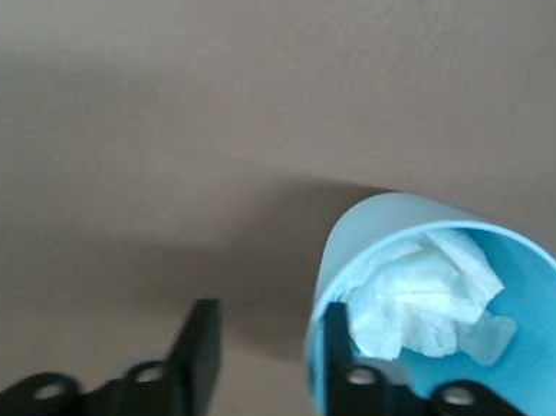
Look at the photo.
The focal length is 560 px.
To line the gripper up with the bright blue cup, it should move 0.084 m right and 0.010 m down.
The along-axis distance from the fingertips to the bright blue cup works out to 0.007 m.
